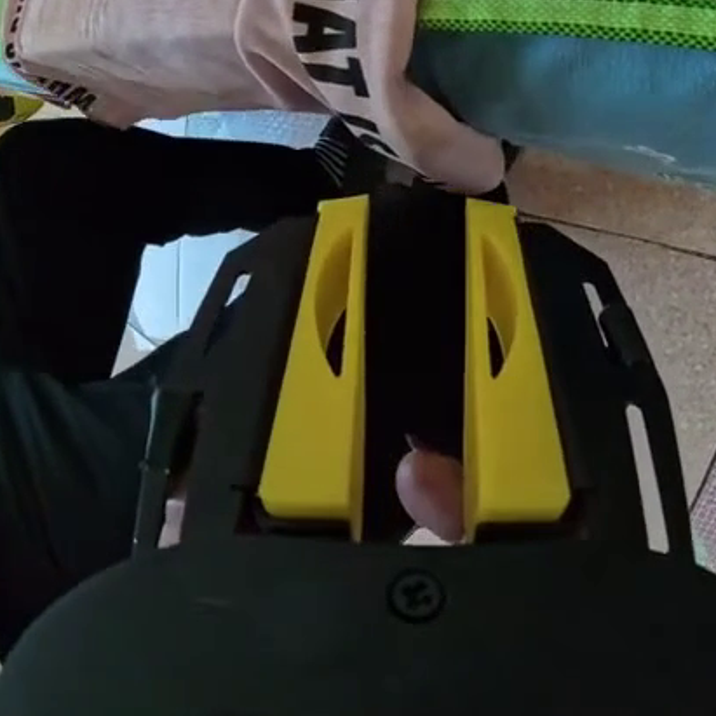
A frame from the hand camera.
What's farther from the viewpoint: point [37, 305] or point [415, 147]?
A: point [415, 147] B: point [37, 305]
B

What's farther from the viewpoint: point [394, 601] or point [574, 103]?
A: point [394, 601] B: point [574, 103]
B

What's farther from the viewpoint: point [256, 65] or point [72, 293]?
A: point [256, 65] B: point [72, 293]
B

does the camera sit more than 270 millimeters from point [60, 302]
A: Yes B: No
A

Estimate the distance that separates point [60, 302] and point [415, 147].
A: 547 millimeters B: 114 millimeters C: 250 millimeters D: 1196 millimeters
A

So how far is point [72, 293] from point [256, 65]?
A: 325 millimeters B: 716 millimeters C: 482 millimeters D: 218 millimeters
C

